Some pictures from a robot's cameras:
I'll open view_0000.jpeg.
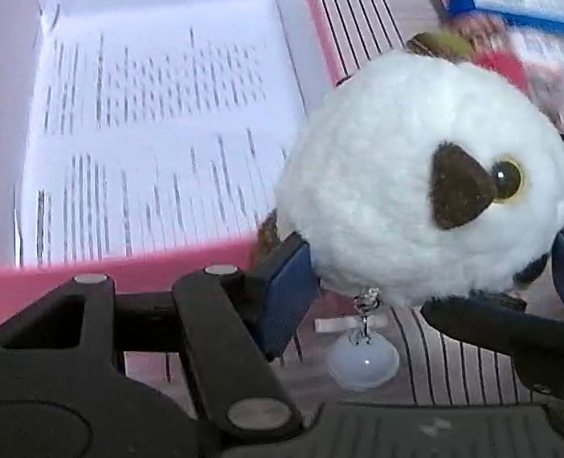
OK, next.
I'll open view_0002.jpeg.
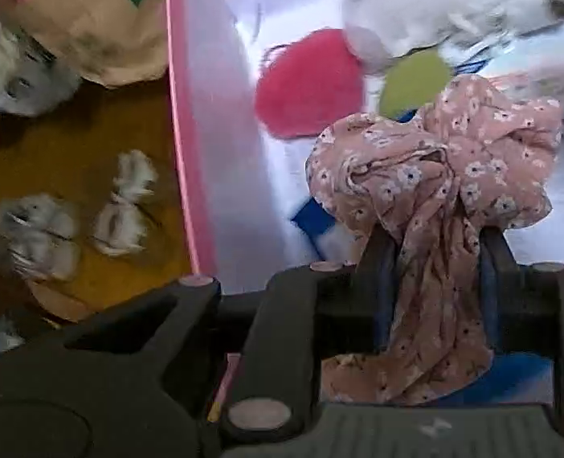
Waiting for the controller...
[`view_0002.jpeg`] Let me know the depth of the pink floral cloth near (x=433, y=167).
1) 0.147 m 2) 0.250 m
1)
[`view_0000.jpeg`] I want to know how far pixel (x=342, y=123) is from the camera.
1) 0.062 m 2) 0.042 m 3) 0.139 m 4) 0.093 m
3)
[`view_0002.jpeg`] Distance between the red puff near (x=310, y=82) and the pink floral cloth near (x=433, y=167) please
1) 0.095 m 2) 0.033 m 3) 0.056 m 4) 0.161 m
4)
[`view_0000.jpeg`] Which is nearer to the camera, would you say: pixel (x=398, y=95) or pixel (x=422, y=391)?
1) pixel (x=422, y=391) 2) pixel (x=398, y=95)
2)
